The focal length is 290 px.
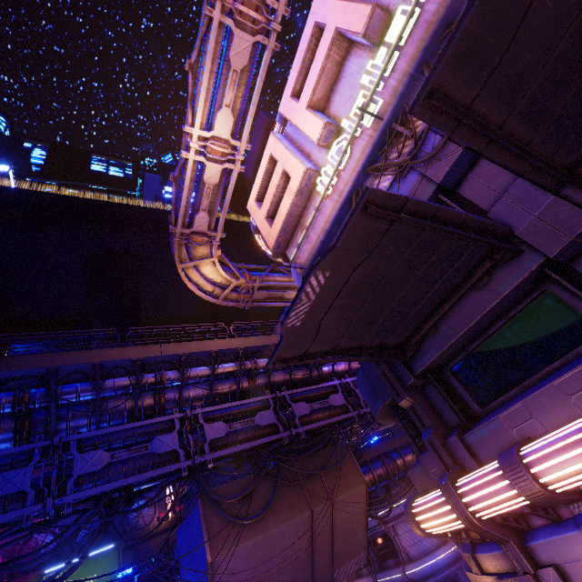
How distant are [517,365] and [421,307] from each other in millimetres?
2382

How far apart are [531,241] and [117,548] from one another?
49.1m

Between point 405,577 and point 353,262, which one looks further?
point 405,577

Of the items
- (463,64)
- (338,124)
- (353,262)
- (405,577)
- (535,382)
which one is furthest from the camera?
(405,577)

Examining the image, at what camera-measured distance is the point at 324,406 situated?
57.8ft

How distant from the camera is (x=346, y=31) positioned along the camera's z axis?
7.87 metres

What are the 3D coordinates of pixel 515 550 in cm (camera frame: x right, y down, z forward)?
(441, 510, 572)

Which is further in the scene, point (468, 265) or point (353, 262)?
point (468, 265)

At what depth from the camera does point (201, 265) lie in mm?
18156

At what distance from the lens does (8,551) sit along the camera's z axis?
3331 centimetres

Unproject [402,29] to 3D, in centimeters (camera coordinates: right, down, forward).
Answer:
(248, -581, 647)

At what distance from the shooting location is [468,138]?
3922 mm

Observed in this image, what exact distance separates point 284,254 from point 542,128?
1178 cm

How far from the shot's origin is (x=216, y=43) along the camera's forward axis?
11.1m

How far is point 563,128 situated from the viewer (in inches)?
176

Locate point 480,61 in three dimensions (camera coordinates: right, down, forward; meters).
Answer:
(2.07, -2.50, 3.17)

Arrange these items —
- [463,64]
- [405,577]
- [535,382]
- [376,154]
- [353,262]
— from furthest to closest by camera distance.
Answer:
1. [405,577]
2. [376,154]
3. [535,382]
4. [353,262]
5. [463,64]

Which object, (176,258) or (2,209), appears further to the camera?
(2,209)

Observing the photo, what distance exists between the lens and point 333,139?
29.6 ft

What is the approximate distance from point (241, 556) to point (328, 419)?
7.55 meters

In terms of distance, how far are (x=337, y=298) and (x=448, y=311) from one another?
3518mm

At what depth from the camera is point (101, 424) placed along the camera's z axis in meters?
12.9

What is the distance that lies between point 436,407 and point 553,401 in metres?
2.77
